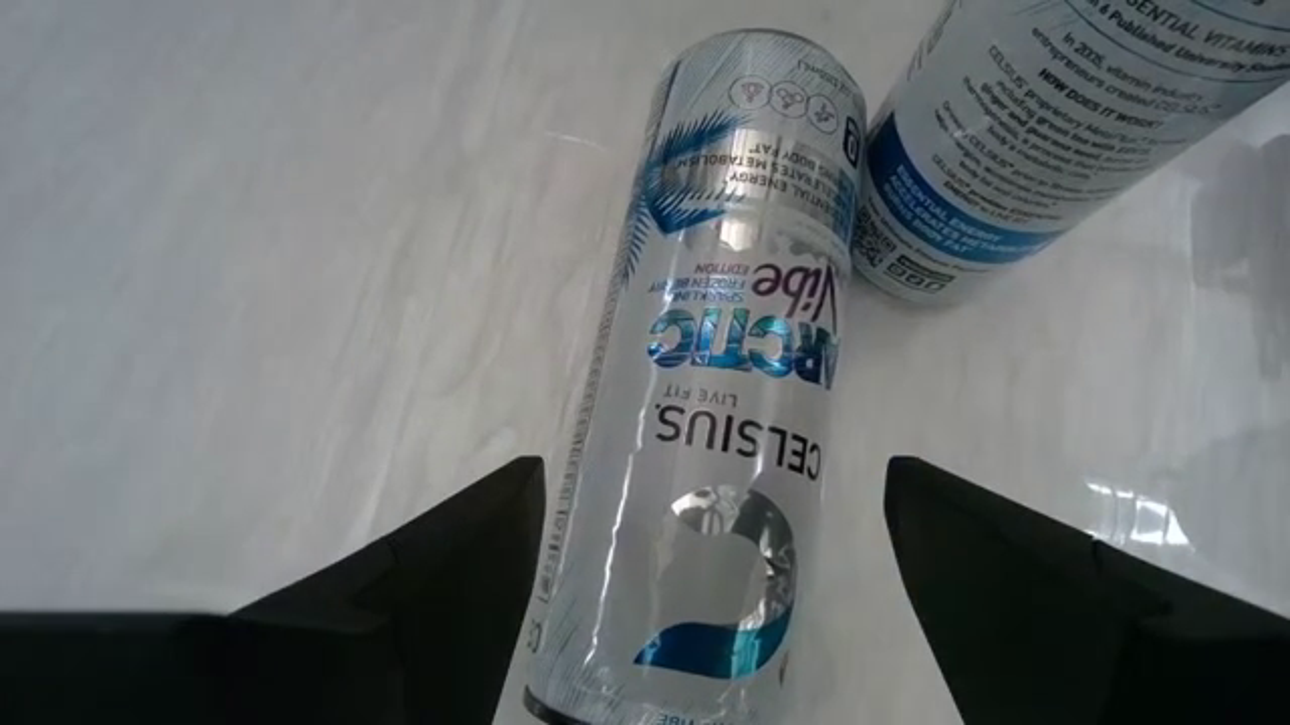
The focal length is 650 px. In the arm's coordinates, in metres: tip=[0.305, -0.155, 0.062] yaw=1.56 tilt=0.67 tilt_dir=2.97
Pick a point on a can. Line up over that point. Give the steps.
Can: pixel (688, 500)
Where the gripper would land: (699, 490)
Error right in the image ≈ -0.002 m
Error up in the image ≈ -0.002 m
Image right, in the arm's axes = (cos(yaw), sin(yaw)) = (cos(1.56), sin(1.56)) = (0.011, 1.000)
Image up, in the arm's axes = (-sin(yaw), cos(yaw)) = (-1.000, 0.011)
Move = error right × image right + error up × image up = -0.002 × (0.011, 1.000) + (-0.002) × (-1.000, 0.011) = (0.002, -0.002) m
New position = tip + move = (0.305, -0.155) + (0.002, -0.002) = (0.307, -0.157) m
Distance to move = √(0.002² + (-0.002)²) = 0.003 m
Lined up to begin with (within 0.02 m)? 0.003 < 0.02, so yes
